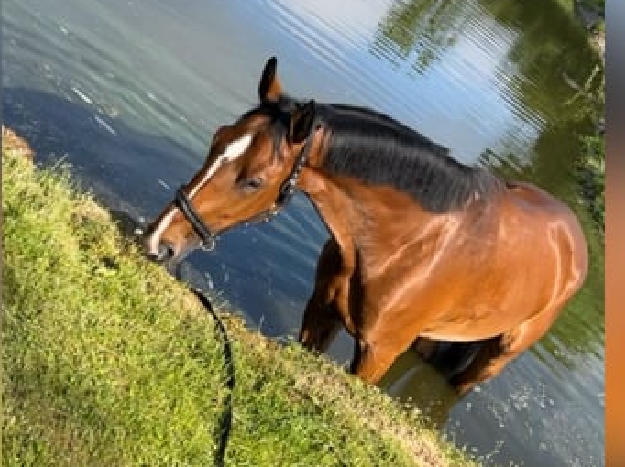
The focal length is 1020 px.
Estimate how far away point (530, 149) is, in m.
4.419
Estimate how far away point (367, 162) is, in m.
3.224
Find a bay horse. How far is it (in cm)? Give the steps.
Pixel: (389, 233)
Opposite edges: (206, 156), (565, 303)
Span in the image = √((565 - 206)² + (303 - 156)²) = 388 px
Physical span ≈ 130.0 cm
Depth = focal length · physical span / span in the image = 1020 · 130.0 / 388 = 341.8 cm
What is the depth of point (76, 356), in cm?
305.2
